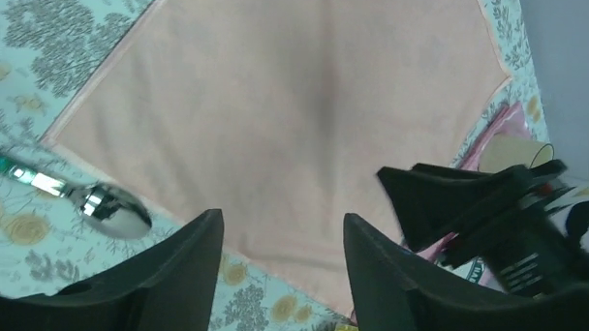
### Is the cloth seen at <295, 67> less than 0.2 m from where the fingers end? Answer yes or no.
no

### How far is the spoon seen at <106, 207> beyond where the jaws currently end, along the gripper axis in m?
0.099 m

